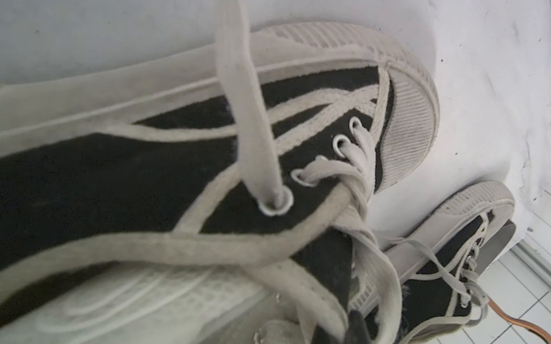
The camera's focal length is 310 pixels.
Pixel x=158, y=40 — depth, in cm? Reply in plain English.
Relative to the camera, pixel x=158, y=40 sits at a depth of 12.0cm.
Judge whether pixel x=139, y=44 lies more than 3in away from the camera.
yep
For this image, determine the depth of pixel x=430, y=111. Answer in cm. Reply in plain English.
The estimated depth of pixel x=430, y=111 from the camera is 16.6cm.
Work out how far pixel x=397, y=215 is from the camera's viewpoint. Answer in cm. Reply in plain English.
The estimated depth of pixel x=397, y=215 from the camera is 28.8cm.
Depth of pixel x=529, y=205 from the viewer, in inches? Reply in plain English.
From the viewpoint of this photo, pixel x=529, y=205 is 18.1in away.
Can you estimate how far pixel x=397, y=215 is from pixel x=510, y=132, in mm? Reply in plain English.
Going straight from pixel x=510, y=132 to pixel x=397, y=215 covers 150mm.
